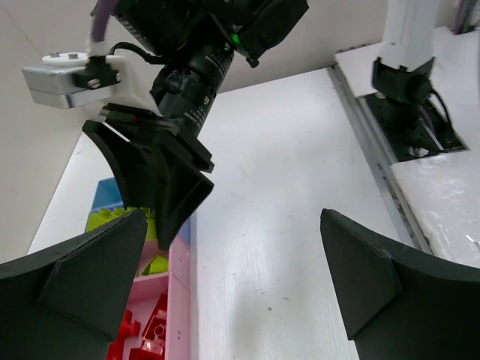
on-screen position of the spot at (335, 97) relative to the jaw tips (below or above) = above
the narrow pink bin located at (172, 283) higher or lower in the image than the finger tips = lower
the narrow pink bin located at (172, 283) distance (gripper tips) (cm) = 29.4
